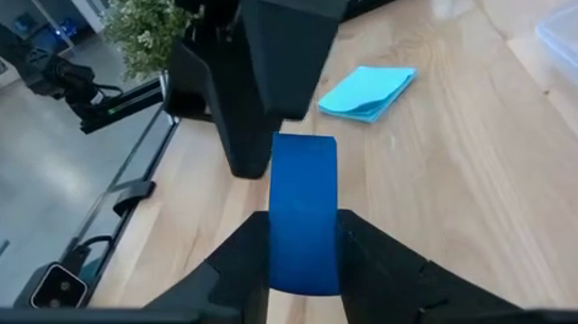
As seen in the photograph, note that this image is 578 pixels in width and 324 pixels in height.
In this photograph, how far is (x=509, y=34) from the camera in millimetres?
382

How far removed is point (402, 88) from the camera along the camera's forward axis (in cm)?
38.9

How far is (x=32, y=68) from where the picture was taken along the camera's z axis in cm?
64.8

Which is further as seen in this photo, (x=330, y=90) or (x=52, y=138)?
(x=52, y=138)

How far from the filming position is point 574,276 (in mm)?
209

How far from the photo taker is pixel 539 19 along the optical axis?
1.246 feet

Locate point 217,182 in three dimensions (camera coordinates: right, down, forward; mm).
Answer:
(-78, 22, 424)

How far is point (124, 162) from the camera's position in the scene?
259.2 cm

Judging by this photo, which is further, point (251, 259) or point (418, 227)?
point (418, 227)

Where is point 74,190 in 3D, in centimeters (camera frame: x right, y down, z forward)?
(-145.2, 19.5, 258.9)

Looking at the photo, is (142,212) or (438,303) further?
(142,212)

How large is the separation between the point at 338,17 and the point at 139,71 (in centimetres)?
40.6

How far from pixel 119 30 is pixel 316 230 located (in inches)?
17.45

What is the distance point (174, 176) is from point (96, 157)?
107.36 inches

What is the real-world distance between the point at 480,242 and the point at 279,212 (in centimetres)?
18.1

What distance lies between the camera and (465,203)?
0.885 ft

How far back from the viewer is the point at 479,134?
0.309m

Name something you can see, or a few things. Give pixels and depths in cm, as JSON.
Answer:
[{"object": "small blue eraser", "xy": [304, 199], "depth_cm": 11.2}]
